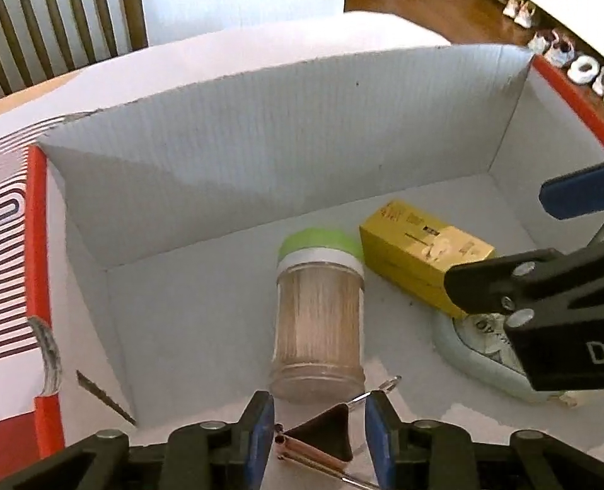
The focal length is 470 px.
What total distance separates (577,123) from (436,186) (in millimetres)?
114

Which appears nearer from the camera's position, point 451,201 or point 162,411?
point 162,411

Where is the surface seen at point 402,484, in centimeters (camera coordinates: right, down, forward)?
(2.1, 5.1, 9.0)

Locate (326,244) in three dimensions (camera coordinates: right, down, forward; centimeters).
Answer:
(1.2, -0.1, 23.3)

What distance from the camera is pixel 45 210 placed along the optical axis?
0.177 m

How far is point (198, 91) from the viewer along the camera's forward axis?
0.209 metres

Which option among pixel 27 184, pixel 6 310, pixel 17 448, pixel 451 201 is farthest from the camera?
pixel 451 201

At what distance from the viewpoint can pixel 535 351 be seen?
0.286 feet

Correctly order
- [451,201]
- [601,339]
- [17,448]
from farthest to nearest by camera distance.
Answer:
[451,201]
[17,448]
[601,339]

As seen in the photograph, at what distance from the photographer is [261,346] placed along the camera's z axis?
249 millimetres

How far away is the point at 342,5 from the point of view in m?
1.201

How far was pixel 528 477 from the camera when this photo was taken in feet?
0.235

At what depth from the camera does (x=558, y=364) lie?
0.083m

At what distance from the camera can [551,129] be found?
24.9 cm

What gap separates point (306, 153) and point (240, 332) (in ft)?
0.348

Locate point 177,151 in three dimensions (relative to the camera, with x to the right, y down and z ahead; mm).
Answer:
(-62, -48, 229)

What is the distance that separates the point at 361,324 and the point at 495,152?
176 millimetres

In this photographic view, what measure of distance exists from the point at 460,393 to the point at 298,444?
10.4 centimetres

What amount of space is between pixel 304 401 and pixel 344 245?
0.261 ft

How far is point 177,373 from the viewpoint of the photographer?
23.9cm

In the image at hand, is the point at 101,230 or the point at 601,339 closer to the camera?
the point at 601,339

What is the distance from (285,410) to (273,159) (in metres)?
0.134

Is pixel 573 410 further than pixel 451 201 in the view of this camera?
No
